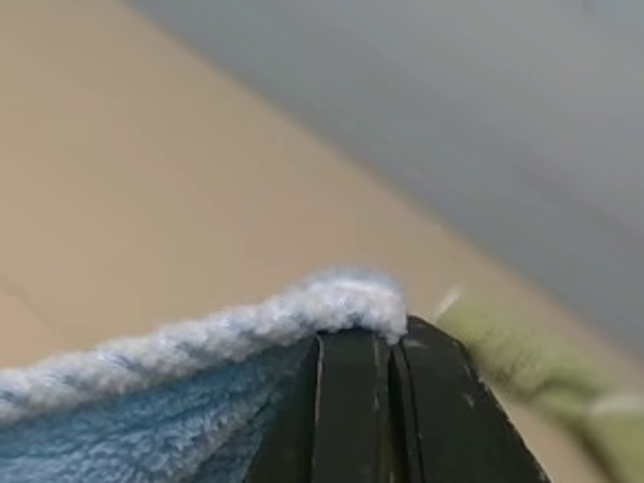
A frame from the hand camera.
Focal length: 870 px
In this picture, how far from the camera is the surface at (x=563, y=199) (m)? The camera sees the surface at (x=563, y=199) at a depth of 1.220 meters.
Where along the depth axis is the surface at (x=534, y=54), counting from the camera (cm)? The surface at (x=534, y=54) has a depth from the camera of 121.4 centimeters.
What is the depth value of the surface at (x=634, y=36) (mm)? Measured from the camera, the surface at (x=634, y=36) is 1171 millimeters away.
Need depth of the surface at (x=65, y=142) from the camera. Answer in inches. Measured from the camera, the surface at (x=65, y=142) is 28.0 inches away.
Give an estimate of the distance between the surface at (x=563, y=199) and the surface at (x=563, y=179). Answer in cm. The direct distance between the surface at (x=563, y=199) and the surface at (x=563, y=179) works out to 2.7 centimeters.
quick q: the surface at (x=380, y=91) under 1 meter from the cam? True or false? false
